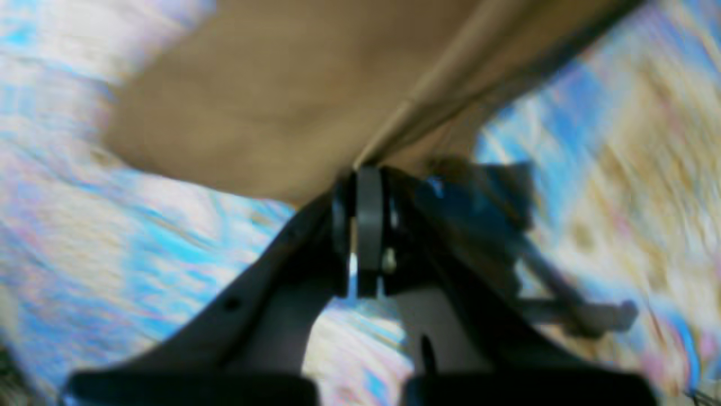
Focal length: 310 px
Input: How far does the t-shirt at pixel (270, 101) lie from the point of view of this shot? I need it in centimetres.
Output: Approx. 16.5cm.
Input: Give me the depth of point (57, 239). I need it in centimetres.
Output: Approx. 28.3cm.
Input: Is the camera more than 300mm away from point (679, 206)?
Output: No.
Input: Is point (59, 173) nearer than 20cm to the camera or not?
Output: No.
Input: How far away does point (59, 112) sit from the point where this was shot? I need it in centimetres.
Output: Approx. 24.0cm.
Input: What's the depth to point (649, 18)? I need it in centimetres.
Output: Approx. 11.5cm.
